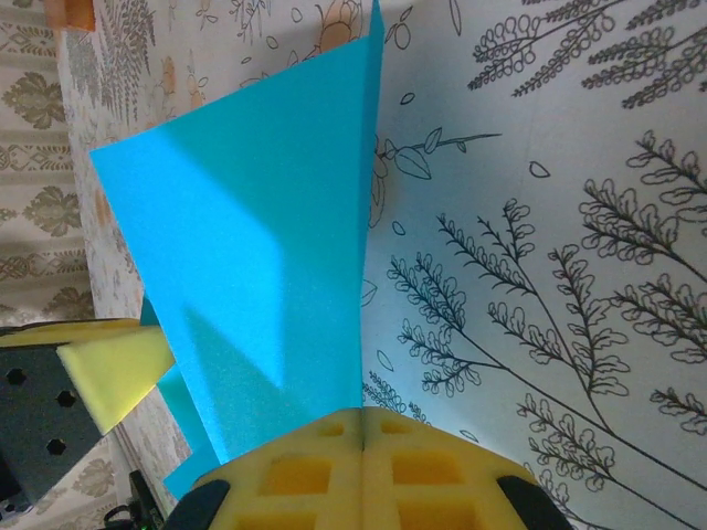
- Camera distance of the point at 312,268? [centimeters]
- I'd say 10 cm.
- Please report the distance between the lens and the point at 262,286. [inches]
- It's 4 in away.
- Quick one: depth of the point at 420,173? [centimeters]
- The camera is 10 cm from the point at 420,173.
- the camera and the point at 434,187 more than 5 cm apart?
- Yes
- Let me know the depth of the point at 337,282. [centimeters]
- Roughly 10 cm.
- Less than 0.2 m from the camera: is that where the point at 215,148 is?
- Yes
